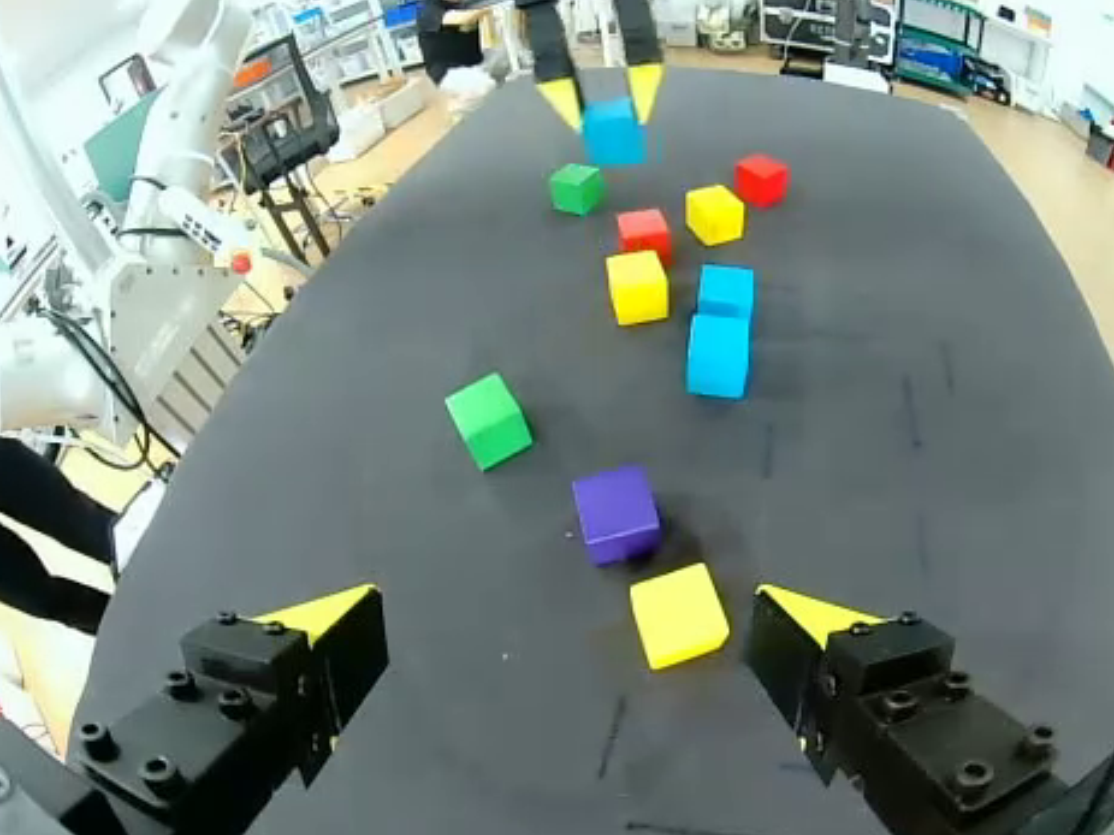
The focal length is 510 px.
In the wrist camera image, does the green cube at (487, 415) need to be moved right or left to be at the red cube at (759, 174)?
Answer: Right.
which direction does the green cube at (487, 415) need to be dragged to reach the yellow cube at (679, 614), right or left?
Answer: Right.
Do you think the purple cube at (614, 506) is too wide for the gripper fingers if they open to 1.5 cm? (Y/N)
Answer: Y.
In the image, to move the green cube at (487, 415) to the yellow cube at (679, 614), is the direction down or up?
Answer: Down.
